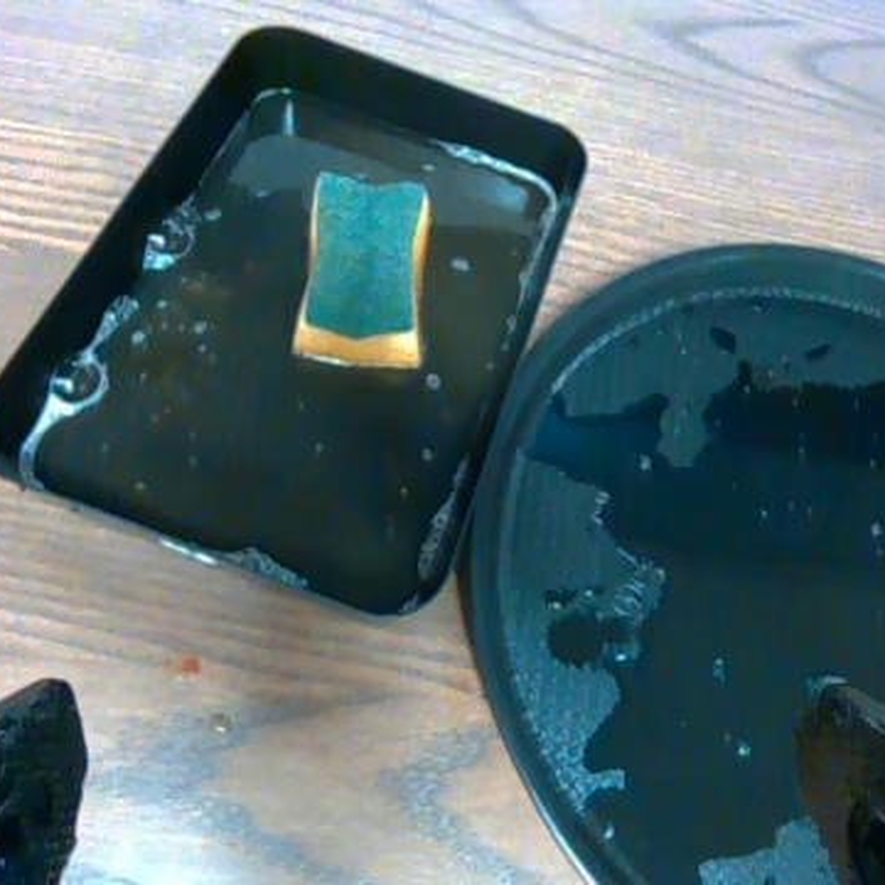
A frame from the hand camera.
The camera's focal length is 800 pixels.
Image-space vertical direction needed to move the sponge onto the round tray at (817, 487): up or down?
Answer: down
Across the image, toward the sponge, which way does the round tray at (817, 487) need to go? Left or right?
Answer: left
if the fingers only open to 1.2in, is the sponge narrow enough for them? Return a boolean.
Answer: false
